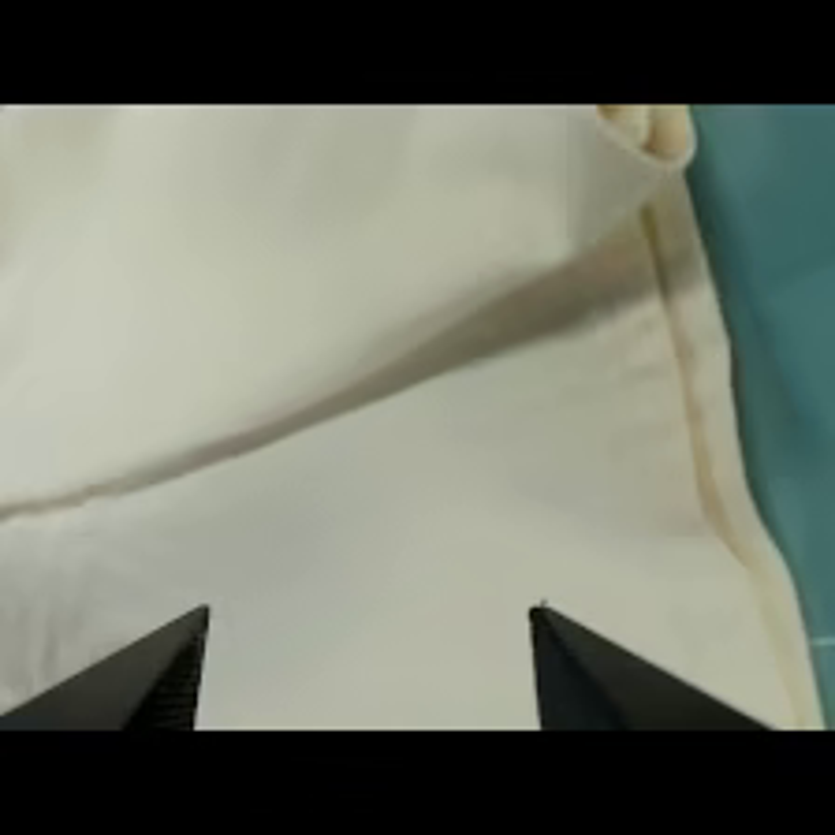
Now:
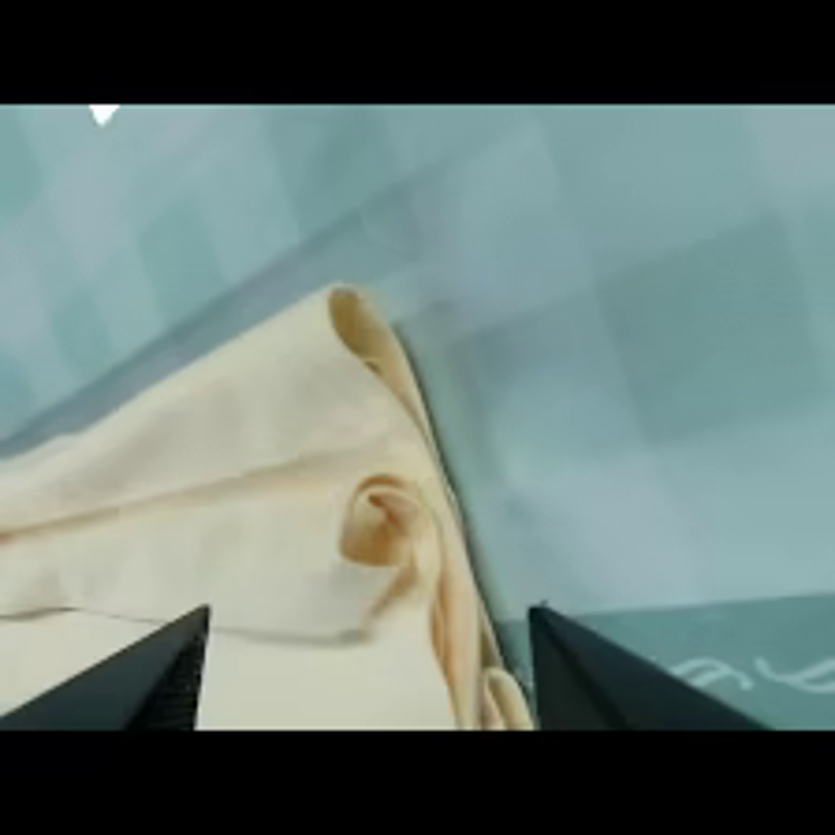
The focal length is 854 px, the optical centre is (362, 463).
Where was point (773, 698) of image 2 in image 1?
out of view
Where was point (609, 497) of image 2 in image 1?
out of view
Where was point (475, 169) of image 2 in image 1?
out of view
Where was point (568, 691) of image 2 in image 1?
on the gripper
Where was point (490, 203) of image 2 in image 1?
out of view
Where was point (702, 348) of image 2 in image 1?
out of view
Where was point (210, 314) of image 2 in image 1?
out of view
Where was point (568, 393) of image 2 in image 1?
out of view
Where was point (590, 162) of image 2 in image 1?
out of view
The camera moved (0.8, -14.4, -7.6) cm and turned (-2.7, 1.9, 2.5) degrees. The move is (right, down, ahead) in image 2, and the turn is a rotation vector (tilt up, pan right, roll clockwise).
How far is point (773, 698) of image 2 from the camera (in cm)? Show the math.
In image 1: out of view, so can't triangulate
Depth ≈ 20.1 cm
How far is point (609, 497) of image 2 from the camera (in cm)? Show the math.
In image 1: out of view, so can't triangulate
Depth ≈ 21.1 cm
